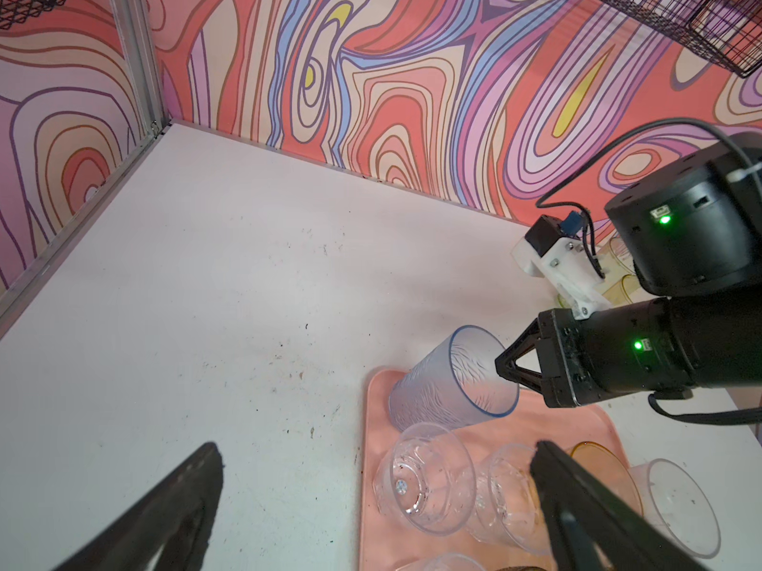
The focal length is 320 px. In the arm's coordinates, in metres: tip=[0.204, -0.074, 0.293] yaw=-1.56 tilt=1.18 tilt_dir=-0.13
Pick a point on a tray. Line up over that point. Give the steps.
Tray: pixel (391, 546)
Where the gripper would land: (278, 530)
Error right in the image ≈ 0.112 m
Error up in the image ≈ -0.010 m
Image right, in the arm's axes = (cos(yaw), sin(yaw)) = (cos(-1.56), sin(-1.56)) = (0.011, -1.000)
Image up, in the arm's axes = (-sin(yaw), cos(yaw)) = (1.000, 0.011)
Move = error right × image right + error up × image up = 0.112 × (0.011, -1.000) + (-0.010) × (1.000, 0.011) = (-0.009, -0.112) m
Goal = tip + move = (0.204, -0.074) + (-0.009, -0.112) = (0.195, -0.186) m
Distance to move = √((-0.009)² + (-0.112)²) = 0.112 m
Lined up already (within 0.02 m)? 0.112 ≥ 0.02, so no
